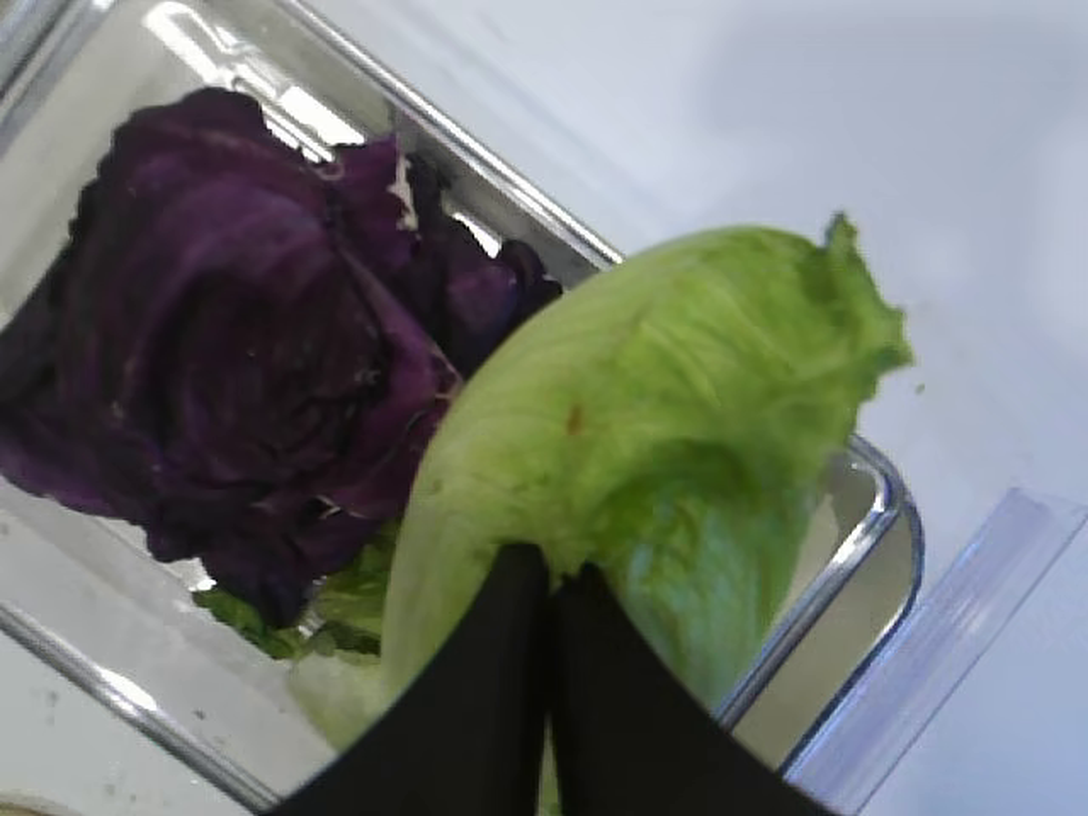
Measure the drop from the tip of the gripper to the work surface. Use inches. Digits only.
3.9
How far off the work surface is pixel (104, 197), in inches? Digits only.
1.2
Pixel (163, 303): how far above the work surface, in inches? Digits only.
1.8
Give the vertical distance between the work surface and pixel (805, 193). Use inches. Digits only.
0.0
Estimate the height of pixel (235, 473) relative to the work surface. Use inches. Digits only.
1.5
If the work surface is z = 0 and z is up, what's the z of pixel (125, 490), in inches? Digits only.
1.2
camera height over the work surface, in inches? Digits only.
8.5
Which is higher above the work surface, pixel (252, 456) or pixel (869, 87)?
pixel (252, 456)
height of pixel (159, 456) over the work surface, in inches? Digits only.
1.4
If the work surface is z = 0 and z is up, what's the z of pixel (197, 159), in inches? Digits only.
1.7
